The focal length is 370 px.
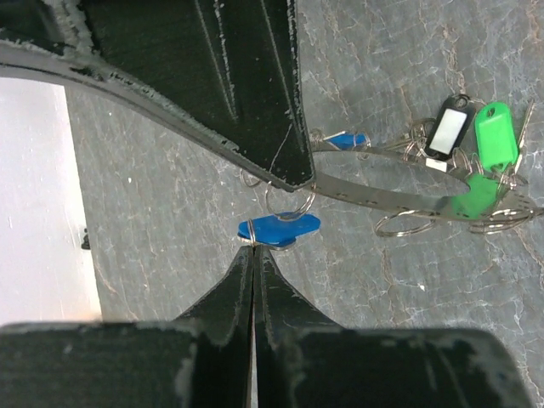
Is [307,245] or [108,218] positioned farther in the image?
[108,218]

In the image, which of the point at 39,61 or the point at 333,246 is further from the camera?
the point at 333,246

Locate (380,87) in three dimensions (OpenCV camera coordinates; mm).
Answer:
(84, -91, 291)

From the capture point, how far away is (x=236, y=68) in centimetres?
11.3

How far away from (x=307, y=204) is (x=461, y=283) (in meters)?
0.140

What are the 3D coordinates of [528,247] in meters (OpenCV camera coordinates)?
(0.173, 0.030, 0.253)

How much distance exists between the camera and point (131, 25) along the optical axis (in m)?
0.096

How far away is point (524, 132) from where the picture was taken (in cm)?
24.3

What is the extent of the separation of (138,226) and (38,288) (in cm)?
22.6

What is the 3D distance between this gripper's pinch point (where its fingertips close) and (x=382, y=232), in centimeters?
19.1

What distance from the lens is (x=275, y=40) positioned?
11.6cm

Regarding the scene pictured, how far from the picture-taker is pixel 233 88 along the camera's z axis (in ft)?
0.374

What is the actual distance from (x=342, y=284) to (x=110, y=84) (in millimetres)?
288

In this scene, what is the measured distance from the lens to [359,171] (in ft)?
1.025

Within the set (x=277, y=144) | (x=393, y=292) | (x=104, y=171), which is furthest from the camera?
(x=104, y=171)

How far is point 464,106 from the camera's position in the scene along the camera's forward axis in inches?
10.09

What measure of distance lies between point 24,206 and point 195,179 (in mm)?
326

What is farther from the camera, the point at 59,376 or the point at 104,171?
the point at 104,171

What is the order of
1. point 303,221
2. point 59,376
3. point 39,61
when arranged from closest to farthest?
point 59,376 < point 39,61 < point 303,221

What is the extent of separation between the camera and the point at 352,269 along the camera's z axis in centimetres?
33.4

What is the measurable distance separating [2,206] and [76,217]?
0.370 feet

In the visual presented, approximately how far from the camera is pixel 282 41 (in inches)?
4.54

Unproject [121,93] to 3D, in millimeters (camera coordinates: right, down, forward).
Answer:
(-43, -32, 104)

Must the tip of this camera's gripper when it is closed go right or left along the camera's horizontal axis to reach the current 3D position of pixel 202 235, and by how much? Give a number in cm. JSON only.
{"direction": "left", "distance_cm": 7.7}

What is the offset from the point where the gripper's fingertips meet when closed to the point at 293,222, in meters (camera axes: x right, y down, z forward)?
(0.017, -0.011, 0.017)

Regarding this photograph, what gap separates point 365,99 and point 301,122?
191mm

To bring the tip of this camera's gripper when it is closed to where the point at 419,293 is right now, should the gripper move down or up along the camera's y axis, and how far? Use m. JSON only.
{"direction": "down", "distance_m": 0.054}
